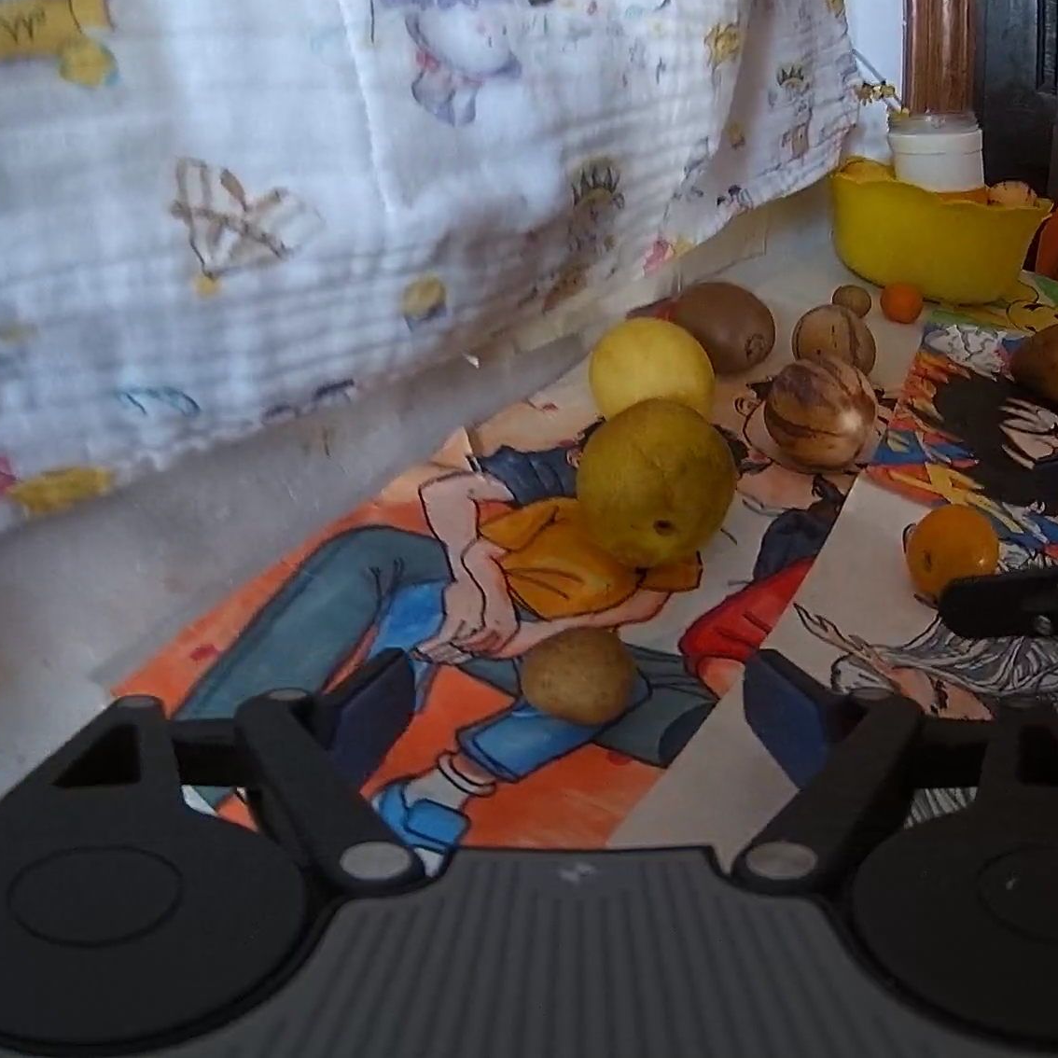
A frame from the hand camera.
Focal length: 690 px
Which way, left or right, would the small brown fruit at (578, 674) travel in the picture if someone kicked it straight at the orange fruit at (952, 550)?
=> right
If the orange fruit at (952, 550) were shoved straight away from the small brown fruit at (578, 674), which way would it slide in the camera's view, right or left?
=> right
